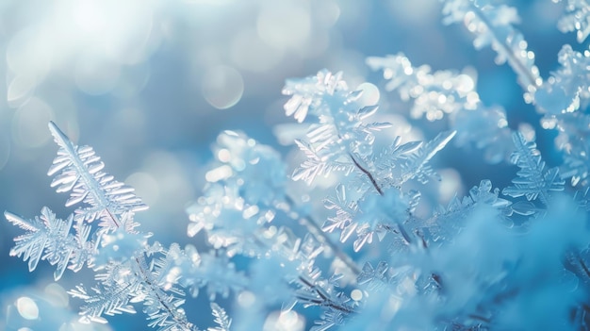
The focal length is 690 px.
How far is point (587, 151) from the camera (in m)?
0.084
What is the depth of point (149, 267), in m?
0.096
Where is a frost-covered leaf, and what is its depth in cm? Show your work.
Position in the image: (90, 185)
Endpoints: (49, 123), (132, 229)
Size in the image = √((132 - 49)² + (229 - 123)²) = 135 px
Actual size ≈ 1.8 cm
Depth = focal length · actual size / size in the image = 690 · 1.8 / 135 = 9.2 cm
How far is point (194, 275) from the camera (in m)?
0.080
